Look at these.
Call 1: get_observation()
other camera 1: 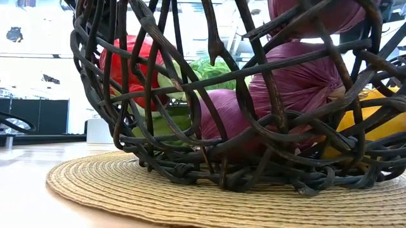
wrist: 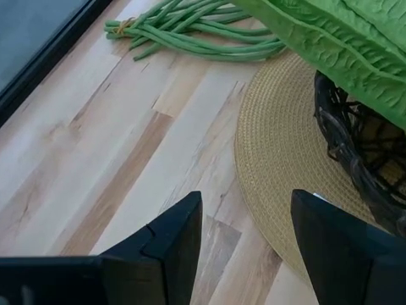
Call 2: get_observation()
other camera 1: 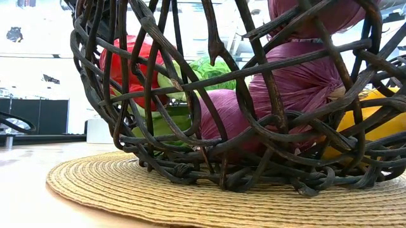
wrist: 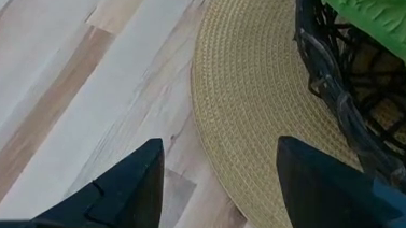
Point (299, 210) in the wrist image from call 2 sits 92 mm from the camera.
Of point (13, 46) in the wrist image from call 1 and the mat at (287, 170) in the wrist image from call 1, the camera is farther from point (13, 46) in the wrist image from call 1.
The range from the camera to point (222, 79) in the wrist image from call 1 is 349 mm.
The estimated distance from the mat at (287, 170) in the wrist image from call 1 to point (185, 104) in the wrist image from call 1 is 149 mm.
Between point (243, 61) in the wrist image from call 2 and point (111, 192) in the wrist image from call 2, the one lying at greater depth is point (243, 61) in the wrist image from call 2.
